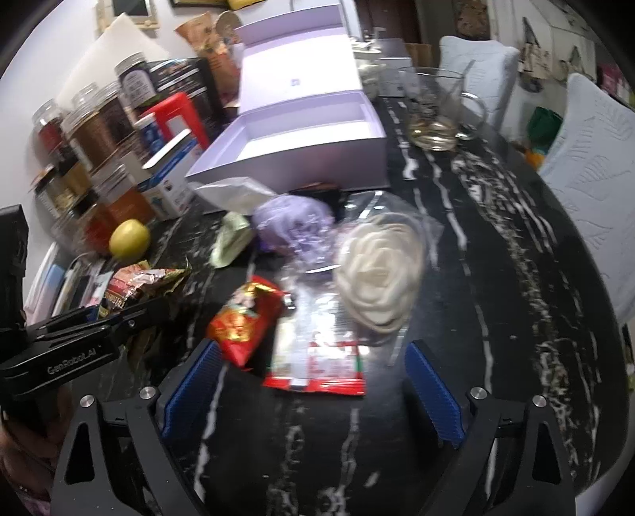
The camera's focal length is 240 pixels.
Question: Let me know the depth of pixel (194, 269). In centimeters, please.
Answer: approx. 22.8 cm

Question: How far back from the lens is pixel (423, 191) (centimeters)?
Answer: approx. 22.5 cm

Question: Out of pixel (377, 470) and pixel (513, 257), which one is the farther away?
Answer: pixel (513, 257)

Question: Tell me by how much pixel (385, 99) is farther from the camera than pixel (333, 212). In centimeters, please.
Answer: approx. 25.9 cm

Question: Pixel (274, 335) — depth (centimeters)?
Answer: approx. 16.6 cm

